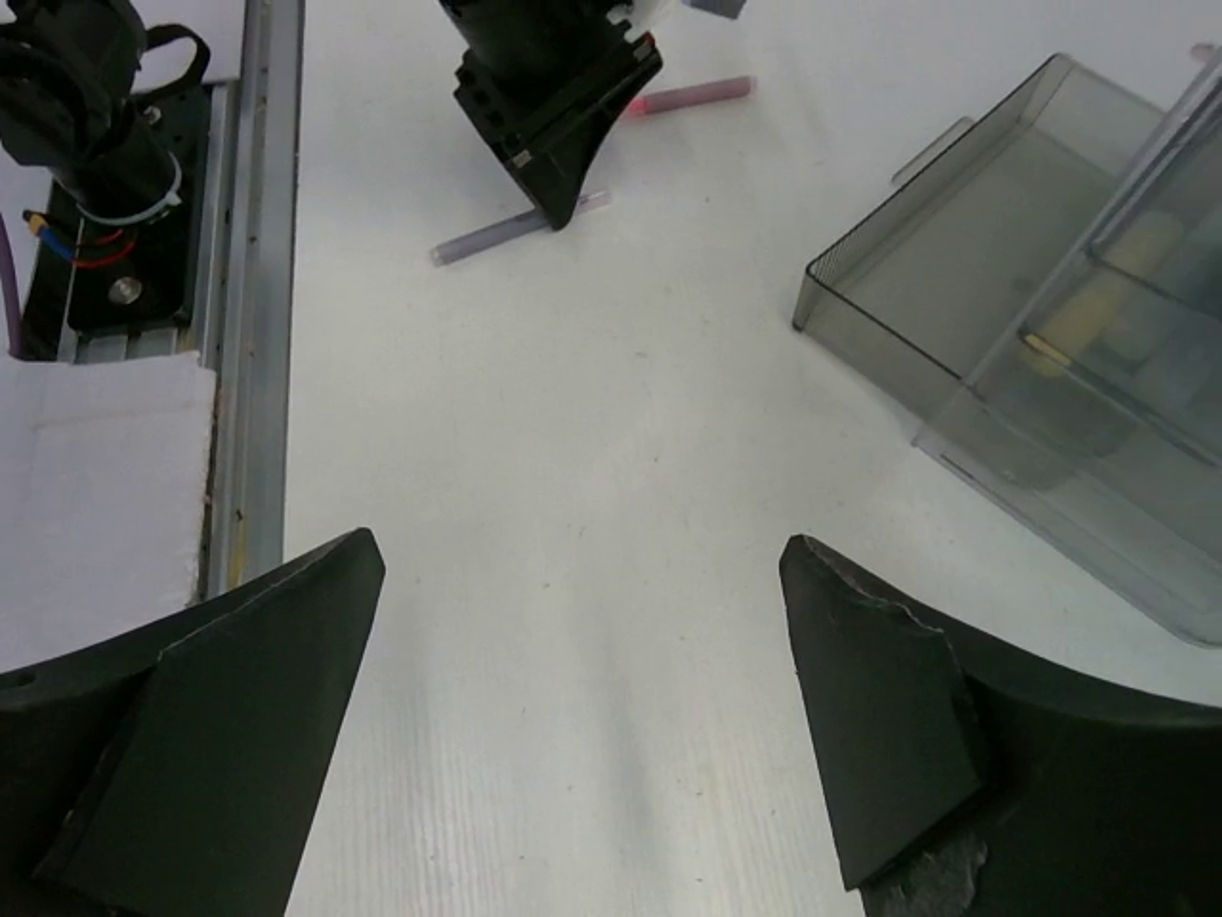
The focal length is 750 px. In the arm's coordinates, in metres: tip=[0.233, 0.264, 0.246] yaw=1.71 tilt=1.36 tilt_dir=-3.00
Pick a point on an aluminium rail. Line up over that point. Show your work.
Aluminium rail: pixel (251, 287)
Spot straight below the gripper: (589, 724)
Offset right in the picture ≈ -0.222 m
Offset up in the picture ≈ 0.261 m
Picture right, in the arm's axes = (cos(yaw), sin(yaw)) = (cos(1.71), sin(1.71)) = (-0.139, 0.990)
Picture up, in the arm's axes = (-sin(yaw), cos(yaw)) = (-0.990, -0.139)
Move = offset right · picture right + offset up · picture up = -0.222 · (-0.139, 0.990) + 0.261 · (-0.990, -0.139) = (-0.228, -0.256) m
New position = tip + move = (0.233, 0.264) + (-0.228, -0.256) = (0.005, 0.008) m
Length of the move = √((-0.228)² + (-0.256)²) = 0.343 m
Lined up already (within 0.02 m)? 0.343 ≥ 0.02, so no
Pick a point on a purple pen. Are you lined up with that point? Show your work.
Purple pen: pixel (491, 234)
Spot straight below the gripper: (589, 724)
Offset right in the picture ≈ -0.069 m
Offset up in the picture ≈ 0.288 m
Picture right, in the arm's axes = (cos(yaw), sin(yaw)) = (cos(1.71), sin(1.71)) = (-0.139, 0.990)
Picture up, in the arm's axes = (-sin(yaw), cos(yaw)) = (-0.990, -0.139)
Move = offset right · picture right + offset up · picture up = -0.069 · (-0.139, 0.990) + 0.288 · (-0.990, -0.139) = (-0.276, -0.108) m
New position = tip + move = (0.233, 0.264) + (-0.276, -0.108) = (-0.043, 0.156) m
Length of the move = √((-0.276)² + (-0.108)²) = 0.296 m
Lined up (within 0.02 m)? 0.296 ≥ 0.02, so no
